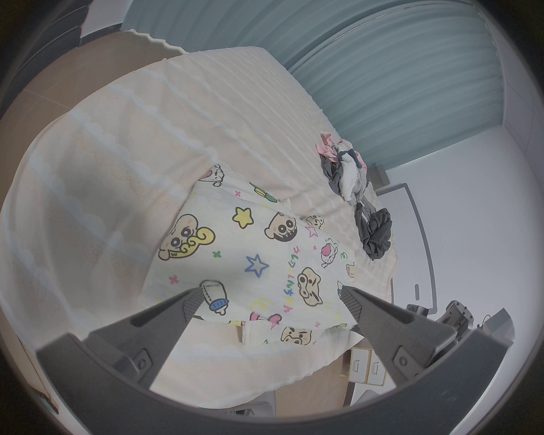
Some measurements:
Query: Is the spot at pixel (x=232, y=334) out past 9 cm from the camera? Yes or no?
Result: yes
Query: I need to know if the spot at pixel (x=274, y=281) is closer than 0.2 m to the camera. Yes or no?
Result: yes
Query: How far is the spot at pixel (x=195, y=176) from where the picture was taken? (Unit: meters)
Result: Maybe 0.170 m.
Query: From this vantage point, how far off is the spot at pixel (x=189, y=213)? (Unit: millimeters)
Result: I'd estimate 127 mm.
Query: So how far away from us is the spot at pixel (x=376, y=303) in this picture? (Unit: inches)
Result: Depth: 2.2 in.
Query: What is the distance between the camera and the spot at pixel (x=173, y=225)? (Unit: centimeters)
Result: Somewhere near 13.5 cm.
